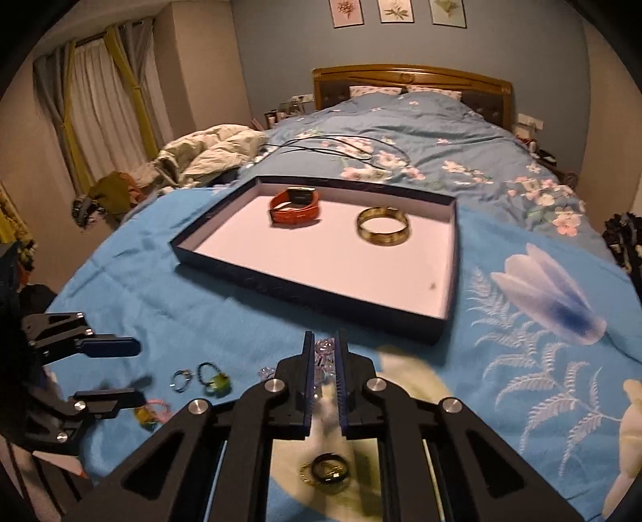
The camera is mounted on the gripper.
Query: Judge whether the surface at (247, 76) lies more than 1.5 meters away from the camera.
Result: Yes
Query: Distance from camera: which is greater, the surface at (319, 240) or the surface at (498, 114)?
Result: The surface at (498, 114)
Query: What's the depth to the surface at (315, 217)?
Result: ~0.295 meters
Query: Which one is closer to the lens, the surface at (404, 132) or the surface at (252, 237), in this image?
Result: The surface at (252, 237)
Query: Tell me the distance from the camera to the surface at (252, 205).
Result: ~0.354 meters
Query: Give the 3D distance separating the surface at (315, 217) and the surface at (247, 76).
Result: ~3.041 meters
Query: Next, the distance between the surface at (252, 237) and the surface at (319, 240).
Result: ~0.085 meters
